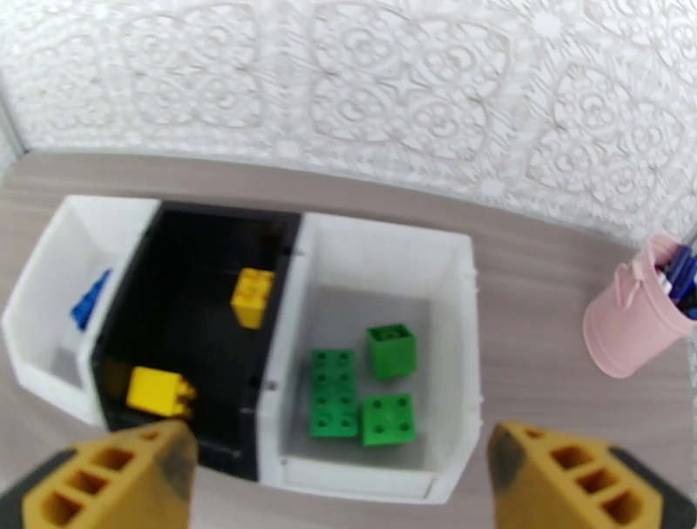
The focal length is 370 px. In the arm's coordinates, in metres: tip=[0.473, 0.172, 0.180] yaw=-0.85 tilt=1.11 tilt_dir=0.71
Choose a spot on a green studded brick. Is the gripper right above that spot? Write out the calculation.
Green studded brick: pixel (332, 370)
Spot straight below the gripper: (346, 474)
Offset right in the image ≈ -0.008 m
Offset up in the image ≈ 0.075 m
Image right, in the arm's axes = (cos(yaw), sin(yaw)) = (cos(-0.85), sin(-0.85)) = (0.660, -0.751)
Image up, in the arm's axes = (-sin(yaw), cos(yaw)) = (0.751, 0.660)
Move = offset right * image right + offset up * image up = -0.008 * (0.660, -0.751) + 0.075 * (0.751, 0.660) = (0.051, 0.056) m
Target = tip + move = (0.473, 0.172) + (0.051, 0.056) = (0.524, 0.228) m
Length of the move = sqrt(0.051^2 + 0.056^2) = 0.076 m
Lined up (within 0.02 m)? 0.076 >= 0.02, so no
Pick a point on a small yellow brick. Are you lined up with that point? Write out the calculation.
Small yellow brick: pixel (253, 289)
Spot straight below the gripper: (346, 474)
Offset right in the image ≈ -0.066 m
Offset up in the image ≈ 0.129 m
Image right, in the arm's axes = (cos(yaw), sin(yaw)) = (cos(-0.85), sin(-0.85)) = (0.660, -0.751)
Image up, in the arm's axes = (-sin(yaw), cos(yaw)) = (0.751, 0.660)
Move = offset right * image right + offset up * image up = -0.066 * (0.660, -0.751) + 0.129 * (0.751, 0.660) = (0.053, 0.135) m
Target = tip + move = (0.473, 0.172) + (0.053, 0.135) = (0.526, 0.307) m
Length of the move = sqrt(0.053^2 + 0.135^2) = 0.145 m
Lined up (within 0.02 m)? 0.145 >= 0.02, so no
